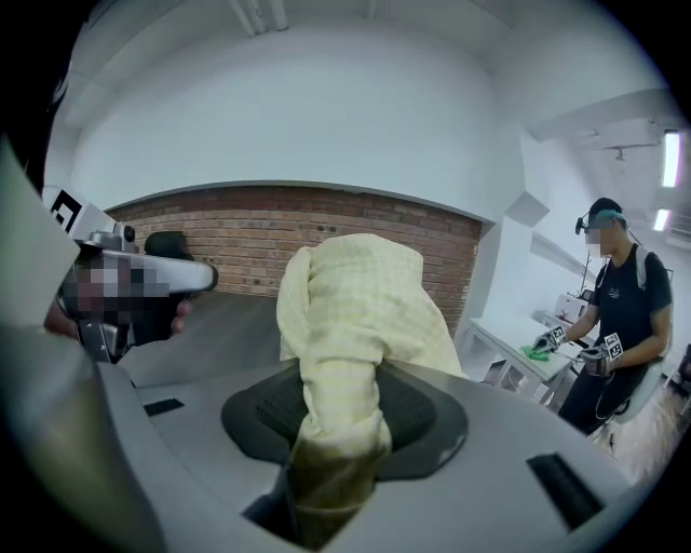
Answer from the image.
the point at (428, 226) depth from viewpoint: 922 millimeters.
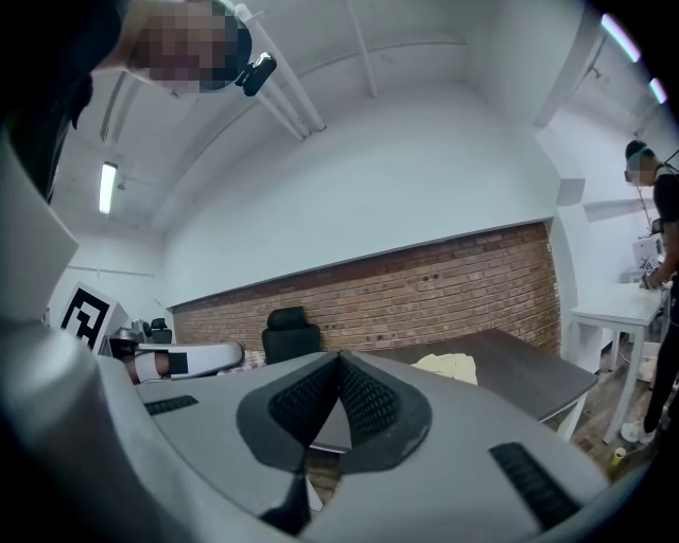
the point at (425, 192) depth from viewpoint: 900 millimeters.
